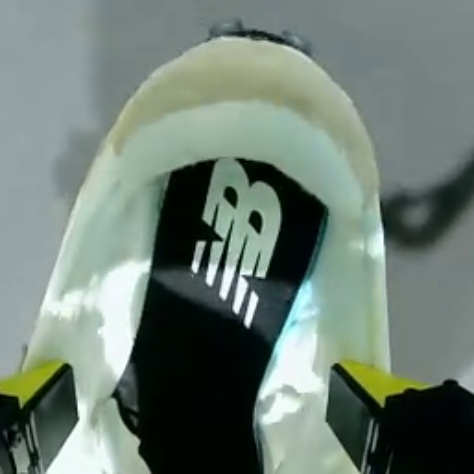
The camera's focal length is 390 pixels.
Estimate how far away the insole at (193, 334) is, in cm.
14.4
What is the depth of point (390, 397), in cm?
7.6
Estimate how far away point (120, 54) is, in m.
0.167
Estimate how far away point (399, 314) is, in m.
0.188
